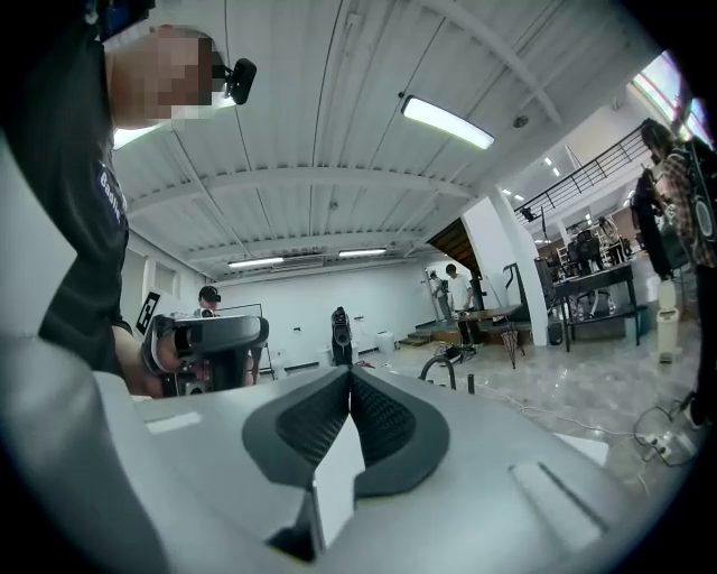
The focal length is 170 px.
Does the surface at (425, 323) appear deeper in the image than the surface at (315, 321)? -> yes
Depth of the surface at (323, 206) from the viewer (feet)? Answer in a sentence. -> It's roughly 8.7 feet from the lens.
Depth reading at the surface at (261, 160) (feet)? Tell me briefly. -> Somewhere near 5.0 feet.
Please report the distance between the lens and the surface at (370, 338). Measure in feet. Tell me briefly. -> Estimated at 16.3 feet.
